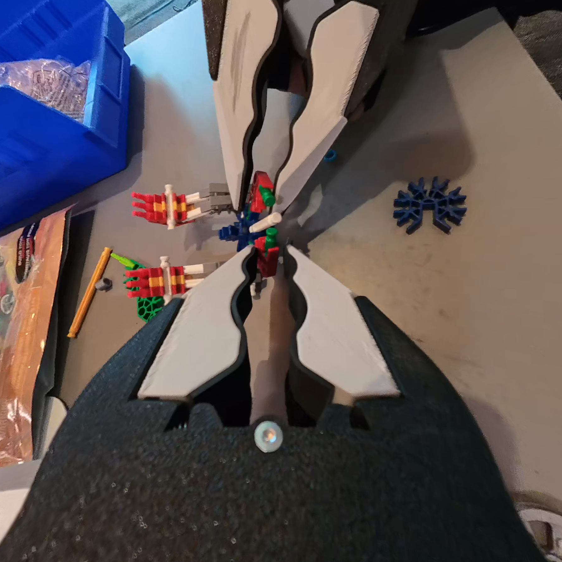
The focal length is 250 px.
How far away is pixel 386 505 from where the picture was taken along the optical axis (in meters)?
0.044

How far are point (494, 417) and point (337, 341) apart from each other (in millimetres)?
106

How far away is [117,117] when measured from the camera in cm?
24.5

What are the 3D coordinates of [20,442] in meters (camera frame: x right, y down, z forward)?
(-0.203, 0.126, 0.195)

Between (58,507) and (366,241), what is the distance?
0.546 feet

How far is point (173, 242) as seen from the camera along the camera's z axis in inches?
8.54

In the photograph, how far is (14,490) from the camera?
95 millimetres

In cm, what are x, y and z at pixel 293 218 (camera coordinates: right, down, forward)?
(0.9, -4.7, 18.6)

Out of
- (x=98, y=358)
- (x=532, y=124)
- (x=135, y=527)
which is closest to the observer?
(x=135, y=527)

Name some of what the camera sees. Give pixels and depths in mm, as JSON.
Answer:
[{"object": "blue bin", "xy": [38, 120], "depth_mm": 194}, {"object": "small toy model", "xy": [249, 231], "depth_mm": 152}, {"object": "toy bag", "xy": [2, 316], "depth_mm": 252}, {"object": "blue snowflake connector", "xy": [429, 205], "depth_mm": 153}, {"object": "orange rod", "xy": [88, 293], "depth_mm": 227}]

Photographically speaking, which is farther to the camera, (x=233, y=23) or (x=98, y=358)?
(x=98, y=358)

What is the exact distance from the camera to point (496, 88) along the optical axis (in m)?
0.163

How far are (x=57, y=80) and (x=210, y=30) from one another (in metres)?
0.282

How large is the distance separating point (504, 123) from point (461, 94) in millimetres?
35

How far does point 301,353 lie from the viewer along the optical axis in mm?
74

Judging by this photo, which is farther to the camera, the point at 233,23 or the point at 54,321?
the point at 54,321

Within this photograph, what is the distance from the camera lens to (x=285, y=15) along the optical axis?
0.125 metres

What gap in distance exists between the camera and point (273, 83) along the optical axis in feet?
0.475
